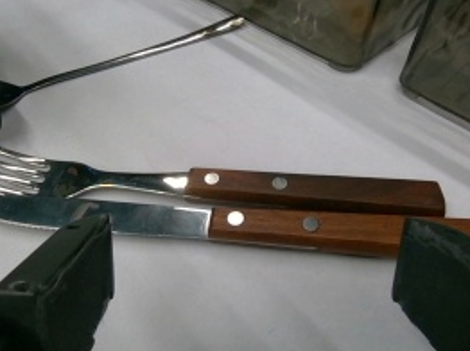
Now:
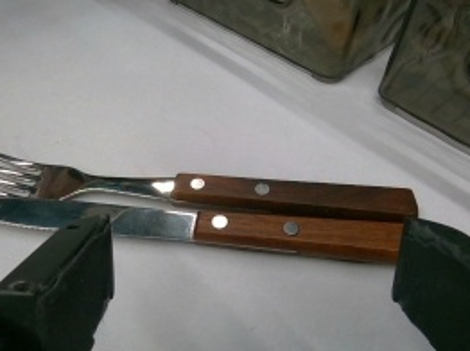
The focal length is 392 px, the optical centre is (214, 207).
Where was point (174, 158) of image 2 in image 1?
[187, 152]
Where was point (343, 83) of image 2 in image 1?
[362, 72]
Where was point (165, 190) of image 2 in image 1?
[178, 186]
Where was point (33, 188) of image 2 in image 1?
[41, 185]
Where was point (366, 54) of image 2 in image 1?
[386, 41]
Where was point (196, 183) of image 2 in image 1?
[210, 178]
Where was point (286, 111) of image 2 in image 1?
[302, 102]
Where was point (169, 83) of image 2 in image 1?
[180, 74]
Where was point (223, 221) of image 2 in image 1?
[239, 217]
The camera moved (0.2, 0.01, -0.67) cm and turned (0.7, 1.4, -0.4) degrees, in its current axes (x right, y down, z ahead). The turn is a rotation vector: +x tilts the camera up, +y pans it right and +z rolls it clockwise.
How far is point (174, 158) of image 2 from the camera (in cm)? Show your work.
Match in image 1: (187, 152)
Lens distortion: small
Corrected for the turn = (187, 152) rotated by (-0.7, -1.4, 0.4) degrees = (178, 157)
Shift in x = 178 − 174 = 4 px, too small to triangulate
Depth by eye ≈ 18.3 cm
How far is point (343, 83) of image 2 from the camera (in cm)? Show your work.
Match in image 1: (362, 72)
Lens distortion: small
Corrected for the turn = (362, 72) rotated by (-0.7, -1.4, 0.4) degrees = (351, 79)
Shift in x = 351 − 343 = 8 px, too small to triangulate
Depth by eye ≈ 21.2 cm
